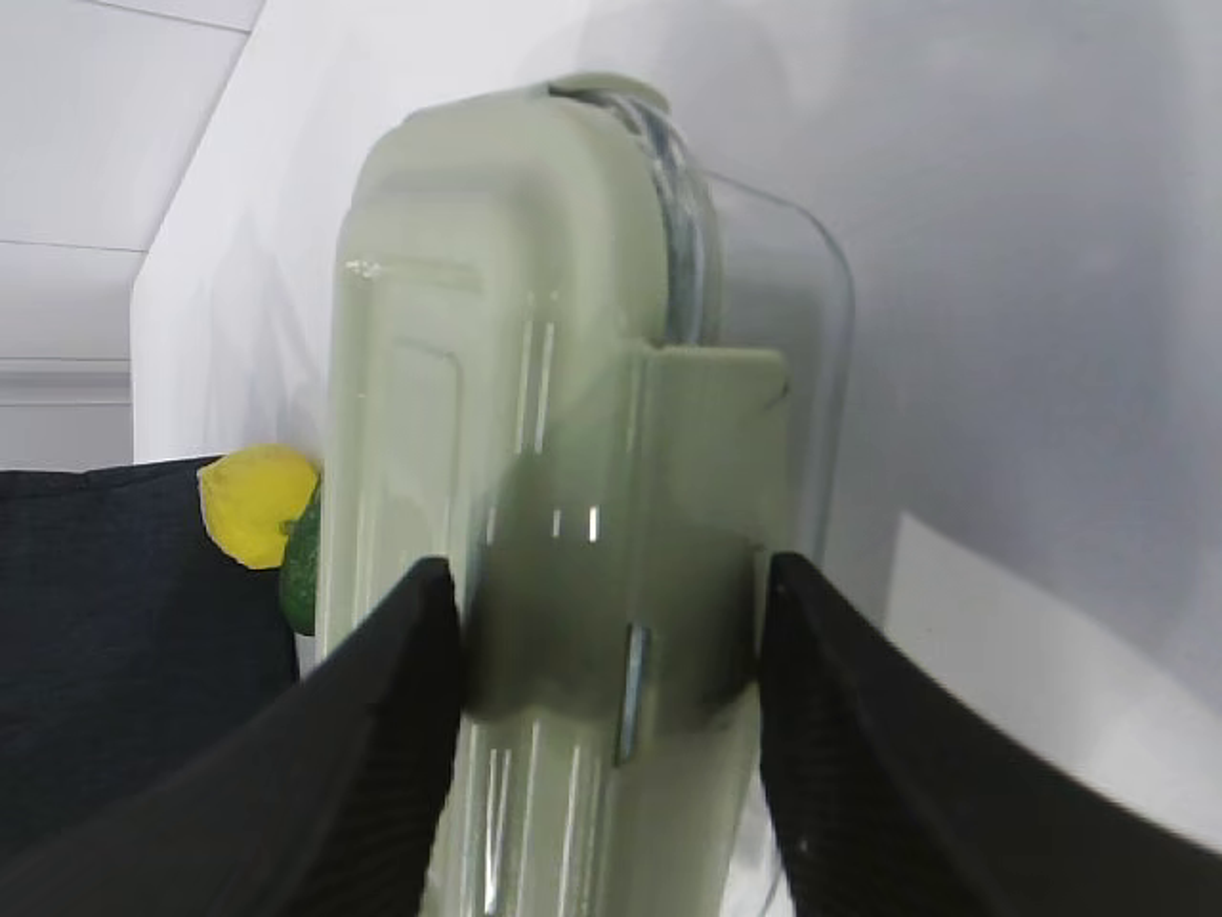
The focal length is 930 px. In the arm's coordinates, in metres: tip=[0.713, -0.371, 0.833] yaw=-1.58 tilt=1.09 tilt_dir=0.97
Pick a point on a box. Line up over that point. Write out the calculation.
Box: at (573, 499)
Going straight down, the gripper lands at: (606, 620)
Offset right in the picture ≈ 0.016 m, ignoring height (the point only appears left of the landing spot because of the viewpoint)
Offset up in the picture ≈ 0.016 m
Picture right, in the arm's axes = (cos(yaw), sin(yaw)) = (cos(-1.58), sin(-1.58)) = (-0.009, -1.000)
Picture up, in the arm's axes = (-sin(yaw), cos(yaw)) = (1.000, -0.009)
Move = offset right · picture right + offset up · picture up = 0.016 · (-0.009, -1.000) + 0.016 · (1.000, -0.009) = (0.016, -0.016) m
Goal = tip + move = (0.713, -0.371) + (0.016, -0.016) = (0.729, -0.387) m
Length of the move = √(0.016² + (-0.016)²) = 0.023 m
Lined up before the move (within 0.02 m)? 0.023 ≥ 0.02, so no
